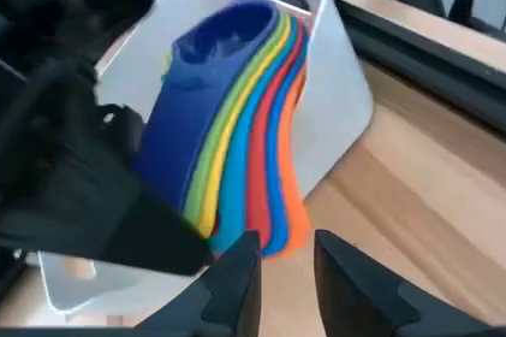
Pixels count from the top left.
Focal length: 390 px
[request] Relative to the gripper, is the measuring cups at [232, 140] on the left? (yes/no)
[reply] Yes
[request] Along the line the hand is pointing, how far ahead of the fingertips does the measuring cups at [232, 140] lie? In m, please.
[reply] The measuring cups at [232, 140] is 0.049 m ahead.
